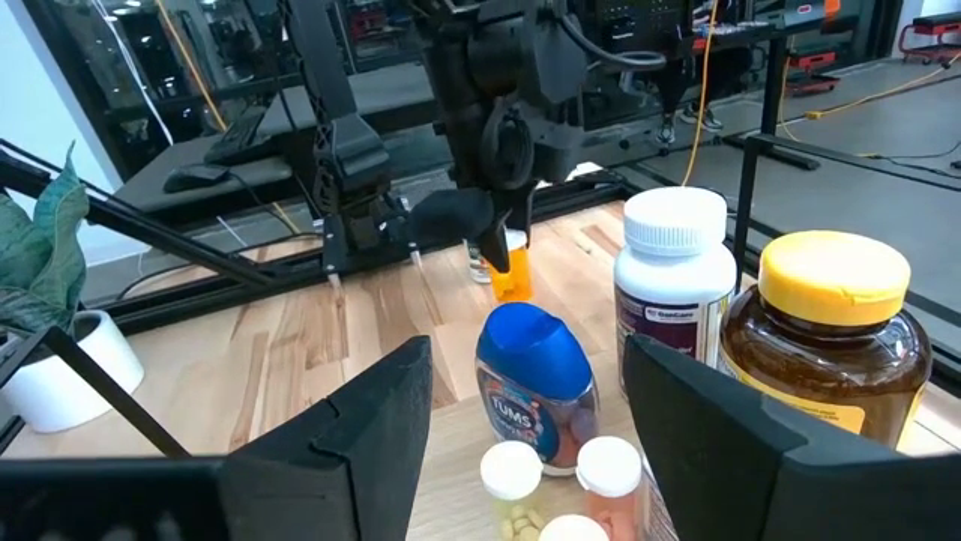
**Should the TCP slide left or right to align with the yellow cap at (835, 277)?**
Right.

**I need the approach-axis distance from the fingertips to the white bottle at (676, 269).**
About 13.2 cm.

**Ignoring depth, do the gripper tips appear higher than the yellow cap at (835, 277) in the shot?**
No.

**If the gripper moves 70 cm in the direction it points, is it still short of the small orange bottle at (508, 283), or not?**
No.

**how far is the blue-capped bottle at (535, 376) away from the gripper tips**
About 12.6 cm.

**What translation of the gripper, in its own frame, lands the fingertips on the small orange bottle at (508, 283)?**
0.7 cm to the right, 12.3 cm down, 34.9 cm forward.

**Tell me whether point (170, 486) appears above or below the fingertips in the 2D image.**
Below.

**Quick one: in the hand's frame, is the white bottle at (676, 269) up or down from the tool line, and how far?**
2.8 cm down.

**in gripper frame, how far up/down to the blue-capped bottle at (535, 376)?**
7.2 cm down.

